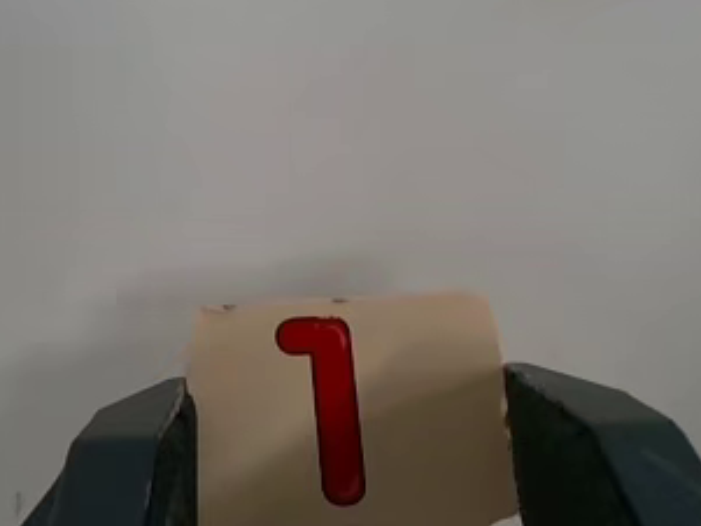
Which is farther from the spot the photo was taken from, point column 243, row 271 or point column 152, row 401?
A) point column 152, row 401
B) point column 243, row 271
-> B)
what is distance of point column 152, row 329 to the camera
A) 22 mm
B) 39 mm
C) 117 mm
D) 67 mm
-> C)
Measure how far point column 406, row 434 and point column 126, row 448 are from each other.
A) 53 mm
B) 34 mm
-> B)
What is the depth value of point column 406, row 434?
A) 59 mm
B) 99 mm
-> B)
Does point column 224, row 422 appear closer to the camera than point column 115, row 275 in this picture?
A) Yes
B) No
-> A)
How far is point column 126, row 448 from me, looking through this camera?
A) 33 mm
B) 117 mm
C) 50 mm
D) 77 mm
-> D)
